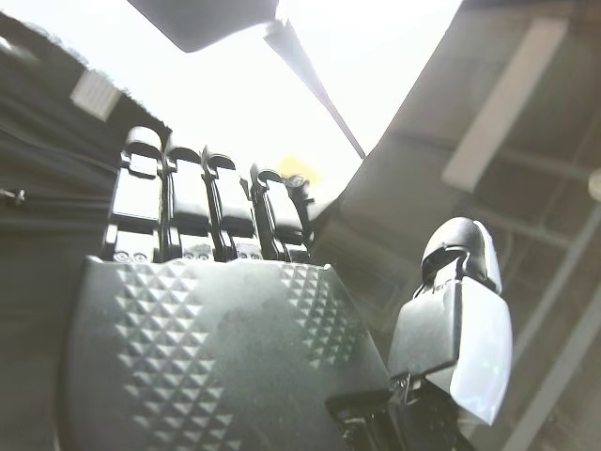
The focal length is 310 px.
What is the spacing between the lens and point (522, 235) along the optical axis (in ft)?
5.993

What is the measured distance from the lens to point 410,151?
1932 millimetres

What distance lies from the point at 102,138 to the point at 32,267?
1.209 ft

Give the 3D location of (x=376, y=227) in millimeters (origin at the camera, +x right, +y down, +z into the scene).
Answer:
(396, -121, 1884)

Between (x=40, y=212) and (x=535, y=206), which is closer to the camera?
(x=40, y=212)

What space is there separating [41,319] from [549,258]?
88.07 inches

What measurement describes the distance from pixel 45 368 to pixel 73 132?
0.481 metres

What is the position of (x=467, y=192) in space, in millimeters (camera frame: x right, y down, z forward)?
(943, -335, 1869)

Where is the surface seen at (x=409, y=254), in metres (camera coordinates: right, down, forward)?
(0.590, 0.037, 1.853)

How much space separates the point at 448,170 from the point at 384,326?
39.91 inches

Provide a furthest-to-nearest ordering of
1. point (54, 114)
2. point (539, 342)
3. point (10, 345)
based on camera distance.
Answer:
point (539, 342), point (54, 114), point (10, 345)

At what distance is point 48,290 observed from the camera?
0.483 m

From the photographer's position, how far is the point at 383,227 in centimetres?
188.2

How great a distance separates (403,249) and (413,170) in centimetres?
49.3

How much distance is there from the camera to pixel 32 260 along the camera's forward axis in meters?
0.481

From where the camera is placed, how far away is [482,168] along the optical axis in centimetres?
187.3

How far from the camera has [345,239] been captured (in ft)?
6.177

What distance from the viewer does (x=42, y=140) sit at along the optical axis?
0.572 metres

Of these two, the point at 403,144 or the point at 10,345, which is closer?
the point at 10,345

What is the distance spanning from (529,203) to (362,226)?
100.2 cm

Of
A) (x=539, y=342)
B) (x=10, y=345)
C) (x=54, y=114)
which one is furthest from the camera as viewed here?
(x=539, y=342)

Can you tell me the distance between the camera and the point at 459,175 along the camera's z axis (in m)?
1.884
